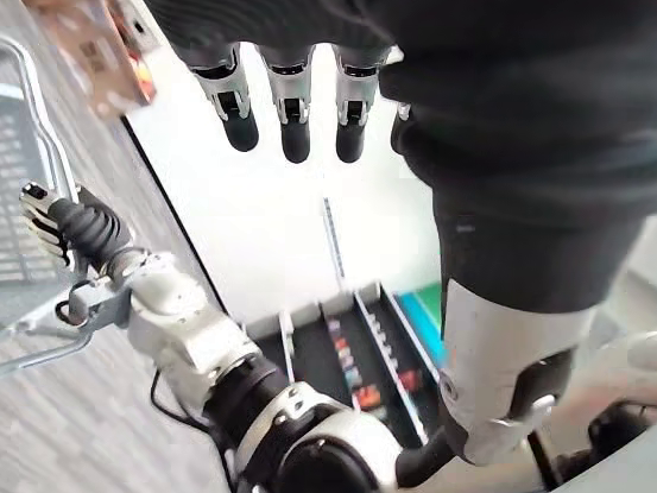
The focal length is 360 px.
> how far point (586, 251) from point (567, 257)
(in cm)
0.3
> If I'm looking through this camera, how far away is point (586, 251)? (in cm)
6.9
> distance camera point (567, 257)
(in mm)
70
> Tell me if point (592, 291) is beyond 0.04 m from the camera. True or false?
True
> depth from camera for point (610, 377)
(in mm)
237
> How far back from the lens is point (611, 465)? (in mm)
199
